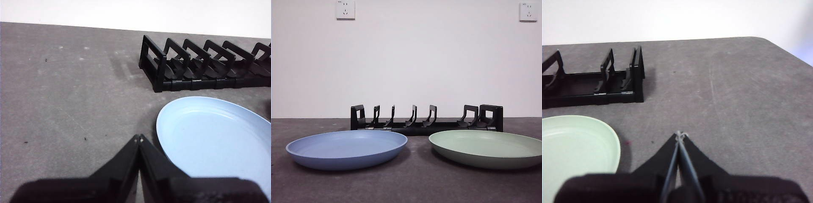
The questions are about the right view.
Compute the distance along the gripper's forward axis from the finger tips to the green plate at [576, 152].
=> 115 millimeters
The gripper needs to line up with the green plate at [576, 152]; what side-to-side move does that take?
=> 149 millimeters to the left
